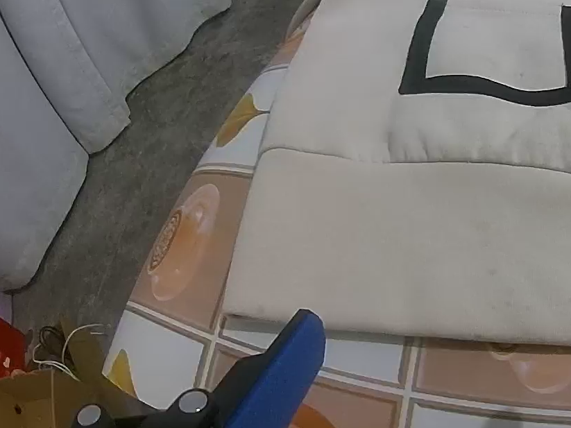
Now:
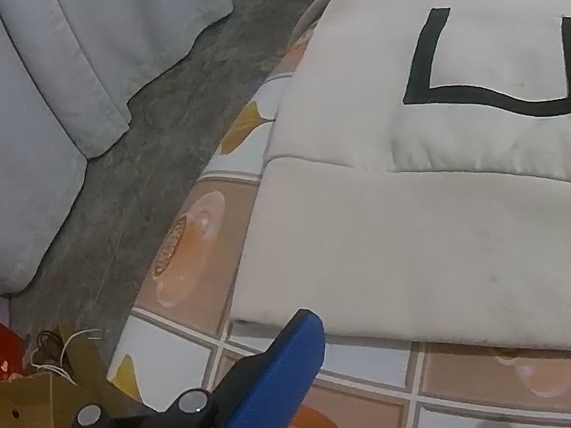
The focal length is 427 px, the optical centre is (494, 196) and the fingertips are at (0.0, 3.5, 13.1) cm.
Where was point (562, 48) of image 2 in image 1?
[561, 38]
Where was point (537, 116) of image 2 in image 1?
[536, 106]
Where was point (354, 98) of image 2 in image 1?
[350, 88]
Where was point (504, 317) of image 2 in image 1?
[502, 311]
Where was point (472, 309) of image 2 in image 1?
[469, 303]
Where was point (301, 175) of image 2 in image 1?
[296, 166]
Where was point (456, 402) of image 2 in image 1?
[452, 399]
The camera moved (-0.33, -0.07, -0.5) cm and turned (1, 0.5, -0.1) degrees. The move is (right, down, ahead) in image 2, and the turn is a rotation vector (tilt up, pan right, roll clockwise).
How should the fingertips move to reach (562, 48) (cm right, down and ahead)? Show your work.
Same point in image 1: (561, 38)
Lens distortion: small
Corrected for the turn = (561, 38) rotated by (-1, -0.5, 0.1) degrees = (557, 47)
Shift in x = 557 − 562 = -5 px, too small to triangulate
Depth ≈ 31.9 cm
Right of the camera ≈ 5.3 cm
Down from the camera ≈ -11.6 cm
Offset = (right, down, depth) − fingertips = (5.3, -11.6, 31.9) − (0.0, 3.5, 13.1) = (5.3, -15.1, 18.8) cm
Between the fingers? no
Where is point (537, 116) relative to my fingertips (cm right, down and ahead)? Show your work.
Same point in image 1: (536, 106)
Lens distortion: small
Corrected for the turn = (536, 106) rotated by (-1, -0.5, 0.1) degrees = (532, 114)
Shift in x = 532 − 537 = -5 px, too small to triangulate
Depth ≈ 27.1 cm
Right of the camera = (x − centre x) × depth ÷ focal length = (537 − 494) × 27.1 ÷ 427 = 2.7 cm
Down from the camera = (y − centre y) × depth ÷ focal length = (116 − 196) × 27.1 ÷ 427 = -5.1 cm
Offset = (right, down, depth) − fingertips = (2.7, -5.1, 27.1) − (0.0, 3.5, 13.1) = (2.7, -8.6, 14.0) cm
Between the fingers? no
